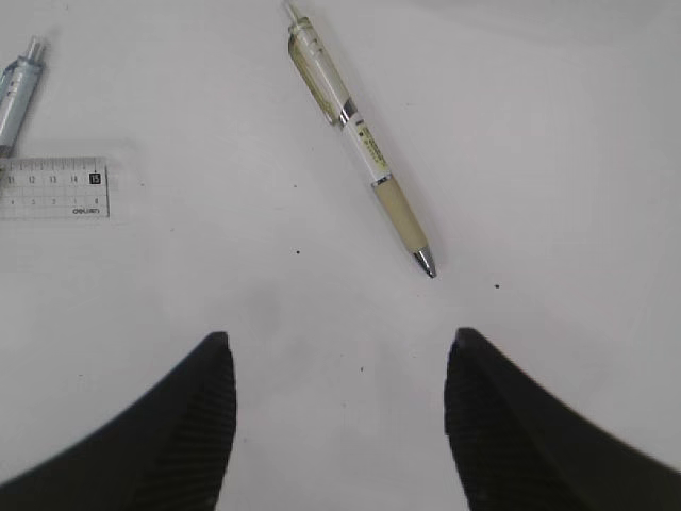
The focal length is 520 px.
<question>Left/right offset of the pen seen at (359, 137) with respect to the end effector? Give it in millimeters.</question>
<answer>It comes to 13 mm right.</answer>
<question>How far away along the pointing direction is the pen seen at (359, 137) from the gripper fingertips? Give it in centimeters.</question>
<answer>14.3 cm along the approach axis.</answer>
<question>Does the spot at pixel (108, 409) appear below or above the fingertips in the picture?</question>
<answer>In the picture, the spot at pixel (108, 409) is below the fingertips.</answer>
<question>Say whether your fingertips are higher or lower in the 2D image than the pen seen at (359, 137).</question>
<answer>In the 2D image, the fingertips appear lower than the pen seen at (359, 137).</answer>
